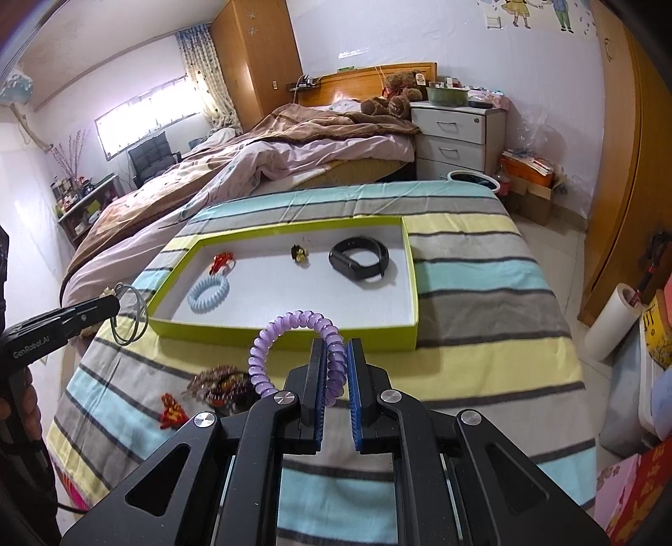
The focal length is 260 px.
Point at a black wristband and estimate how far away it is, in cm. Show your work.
Location: (346, 266)
Edge pixels: (330, 262), (388, 254)
Apparent span = √((388 − 330)² + (262 − 254)²) = 59 px
Physical span ≈ 6.0 cm
Depth = focal length × physical span ÷ apparent span = 260 × 6.0 ÷ 59 = 26.4 cm
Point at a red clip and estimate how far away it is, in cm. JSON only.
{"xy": [222, 258], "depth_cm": 31.6}
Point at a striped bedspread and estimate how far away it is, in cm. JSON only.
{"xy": [495, 349], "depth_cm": 17.1}
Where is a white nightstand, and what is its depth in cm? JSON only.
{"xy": [463, 137], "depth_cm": 94.5}
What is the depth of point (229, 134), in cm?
225.0
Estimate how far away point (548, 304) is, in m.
0.183
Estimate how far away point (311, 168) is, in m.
0.949
